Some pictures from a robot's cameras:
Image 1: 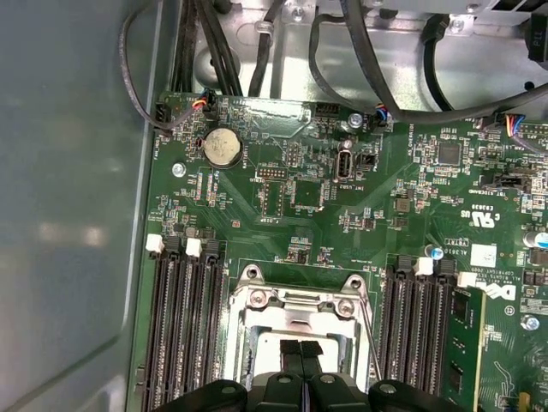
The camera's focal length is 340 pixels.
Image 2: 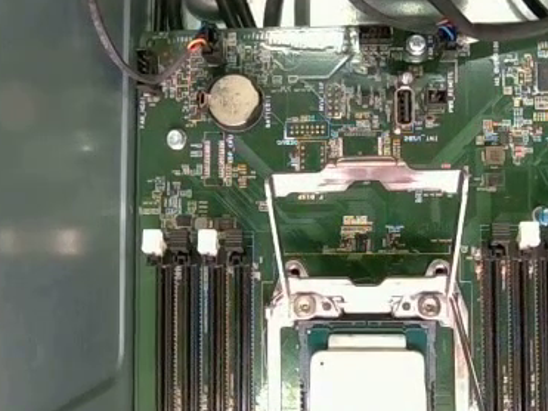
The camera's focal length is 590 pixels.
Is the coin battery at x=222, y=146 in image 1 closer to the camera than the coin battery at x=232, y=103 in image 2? Yes.
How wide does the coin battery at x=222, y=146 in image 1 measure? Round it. 2 cm.
